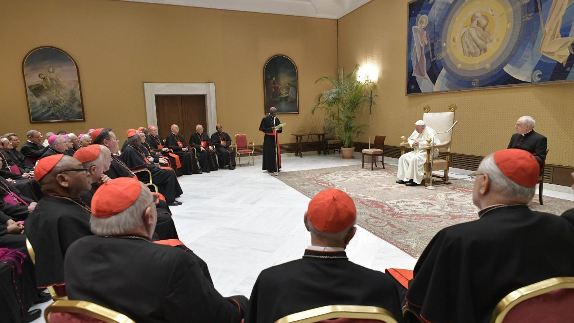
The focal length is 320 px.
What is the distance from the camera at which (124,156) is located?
5.07m

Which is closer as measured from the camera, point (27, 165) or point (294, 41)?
point (27, 165)

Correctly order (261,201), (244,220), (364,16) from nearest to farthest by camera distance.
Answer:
(244,220)
(261,201)
(364,16)

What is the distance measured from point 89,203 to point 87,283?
1.98 metres

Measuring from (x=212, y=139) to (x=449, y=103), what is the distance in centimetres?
660

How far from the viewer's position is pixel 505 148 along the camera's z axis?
6598 mm

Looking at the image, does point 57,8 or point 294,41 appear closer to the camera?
point 57,8

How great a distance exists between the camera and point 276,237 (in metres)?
4.09

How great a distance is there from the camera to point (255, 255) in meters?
3.60

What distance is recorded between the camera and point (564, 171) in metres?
5.82

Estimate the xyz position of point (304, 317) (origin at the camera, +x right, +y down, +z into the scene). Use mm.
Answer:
(58, 506, 1040)

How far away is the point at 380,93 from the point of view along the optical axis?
401 inches

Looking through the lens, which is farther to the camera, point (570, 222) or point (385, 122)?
point (385, 122)

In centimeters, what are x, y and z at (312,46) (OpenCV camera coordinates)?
(95, -424, 1181)

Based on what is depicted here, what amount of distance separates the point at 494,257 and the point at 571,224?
1.91 feet

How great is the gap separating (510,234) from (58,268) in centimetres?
251

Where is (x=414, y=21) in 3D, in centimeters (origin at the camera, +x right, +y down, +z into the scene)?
(340, -373, 853)

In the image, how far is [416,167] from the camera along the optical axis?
21.9 ft

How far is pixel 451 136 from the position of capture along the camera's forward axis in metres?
7.17

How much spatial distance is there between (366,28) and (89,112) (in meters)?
8.97

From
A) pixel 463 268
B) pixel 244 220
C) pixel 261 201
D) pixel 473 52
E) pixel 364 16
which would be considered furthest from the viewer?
pixel 364 16

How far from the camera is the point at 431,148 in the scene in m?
6.48

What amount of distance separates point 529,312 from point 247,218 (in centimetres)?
398
